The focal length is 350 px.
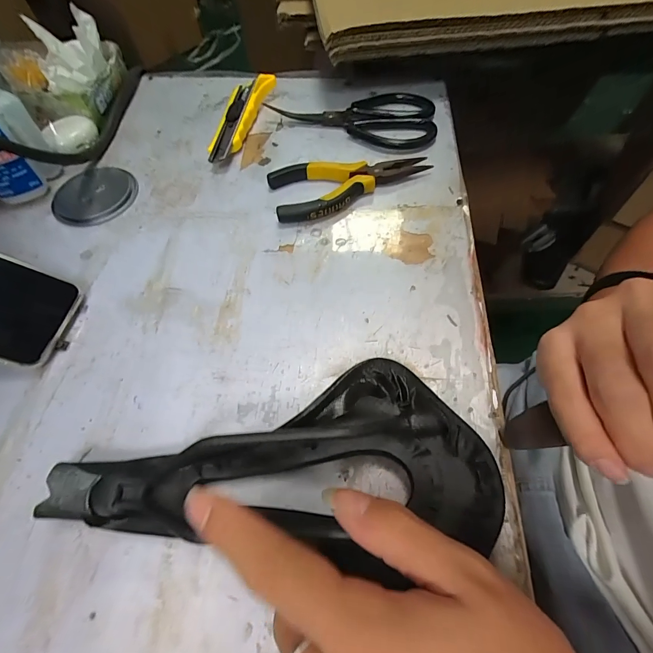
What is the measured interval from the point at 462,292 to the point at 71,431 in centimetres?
30.2

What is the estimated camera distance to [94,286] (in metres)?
0.30

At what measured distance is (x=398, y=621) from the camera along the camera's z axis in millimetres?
118

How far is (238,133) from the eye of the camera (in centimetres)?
37.2

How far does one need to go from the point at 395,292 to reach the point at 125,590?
257mm

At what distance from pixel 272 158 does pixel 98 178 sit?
0.18 metres

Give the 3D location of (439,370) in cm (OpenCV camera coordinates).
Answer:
(8.1, 3.1, 24.6)

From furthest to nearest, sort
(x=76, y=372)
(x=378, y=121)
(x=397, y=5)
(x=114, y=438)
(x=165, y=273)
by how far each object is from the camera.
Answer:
(x=397, y=5) > (x=378, y=121) > (x=165, y=273) > (x=76, y=372) > (x=114, y=438)

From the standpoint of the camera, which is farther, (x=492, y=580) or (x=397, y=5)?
(x=397, y=5)

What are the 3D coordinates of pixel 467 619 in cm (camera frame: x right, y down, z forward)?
(4.8, 9.9, 11.8)

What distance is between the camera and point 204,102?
17.23 inches

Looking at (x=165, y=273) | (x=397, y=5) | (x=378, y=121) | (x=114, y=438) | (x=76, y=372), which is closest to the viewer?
(x=114, y=438)

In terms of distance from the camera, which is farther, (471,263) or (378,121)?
(378,121)

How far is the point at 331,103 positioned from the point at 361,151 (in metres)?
0.09

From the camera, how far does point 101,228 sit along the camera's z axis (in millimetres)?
328

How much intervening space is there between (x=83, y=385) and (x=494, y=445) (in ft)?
0.94

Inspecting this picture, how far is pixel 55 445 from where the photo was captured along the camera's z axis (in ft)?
0.77

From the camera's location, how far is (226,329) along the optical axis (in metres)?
0.27

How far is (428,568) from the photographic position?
5.27 inches

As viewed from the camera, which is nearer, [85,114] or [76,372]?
[76,372]

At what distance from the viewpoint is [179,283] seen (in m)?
0.29

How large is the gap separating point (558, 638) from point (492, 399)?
0.13 meters

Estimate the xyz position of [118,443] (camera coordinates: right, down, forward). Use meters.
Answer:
(-0.138, 0.078, 0.233)
